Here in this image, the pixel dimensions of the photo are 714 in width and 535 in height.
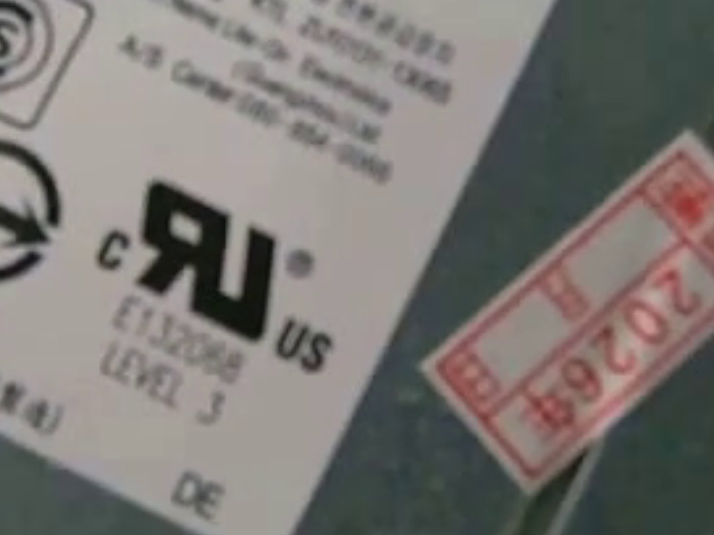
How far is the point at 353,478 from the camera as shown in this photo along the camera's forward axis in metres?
0.042

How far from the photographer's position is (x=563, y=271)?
0.143ft

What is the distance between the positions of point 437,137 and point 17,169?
0.057 feet

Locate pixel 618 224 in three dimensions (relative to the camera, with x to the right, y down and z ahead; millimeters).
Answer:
(11, -2, 44)

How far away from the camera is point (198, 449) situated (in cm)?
4.2

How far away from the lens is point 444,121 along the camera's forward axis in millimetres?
43

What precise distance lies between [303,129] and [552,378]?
14 millimetres

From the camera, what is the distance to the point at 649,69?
0.044 meters

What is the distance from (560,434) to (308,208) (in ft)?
0.045

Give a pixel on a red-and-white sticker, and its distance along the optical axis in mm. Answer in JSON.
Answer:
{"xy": [610, 313], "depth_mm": 44}

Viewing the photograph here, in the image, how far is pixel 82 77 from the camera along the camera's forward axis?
0.042 m

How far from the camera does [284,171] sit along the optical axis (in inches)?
1.67

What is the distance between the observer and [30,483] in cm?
4.1

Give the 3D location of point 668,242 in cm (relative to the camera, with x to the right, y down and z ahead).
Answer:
(1.3, -0.1, 4.4)
